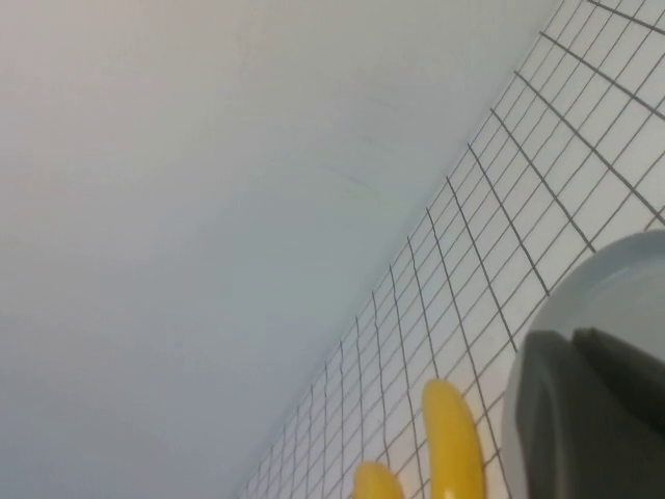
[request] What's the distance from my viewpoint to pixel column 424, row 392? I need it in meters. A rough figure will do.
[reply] 0.55 m
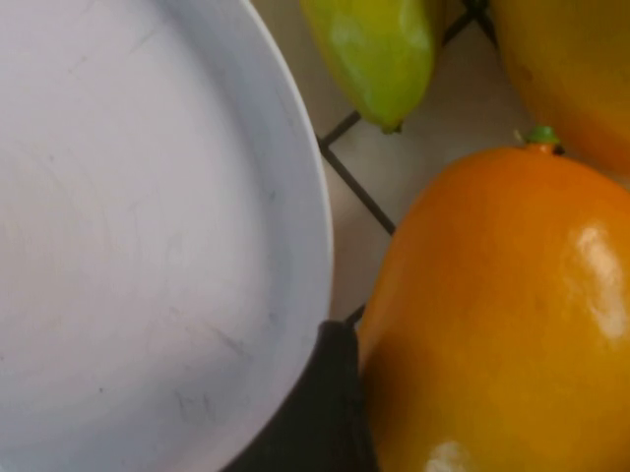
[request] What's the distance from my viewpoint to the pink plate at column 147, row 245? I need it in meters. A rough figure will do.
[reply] 0.15 m
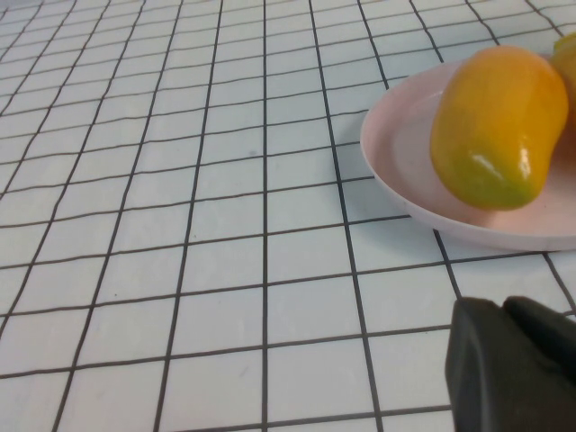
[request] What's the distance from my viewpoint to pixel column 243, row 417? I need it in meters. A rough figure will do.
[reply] 0.23 m
